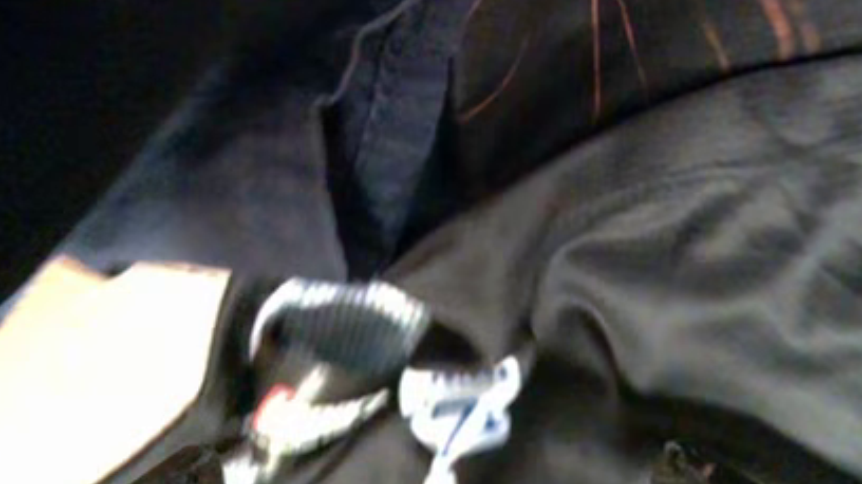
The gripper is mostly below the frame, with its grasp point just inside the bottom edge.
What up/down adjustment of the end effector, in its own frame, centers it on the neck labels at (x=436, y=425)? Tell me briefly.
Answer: Move the gripper 38 millimeters down.
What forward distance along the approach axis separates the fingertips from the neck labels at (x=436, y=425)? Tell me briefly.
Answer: Approximately 54 millimeters.
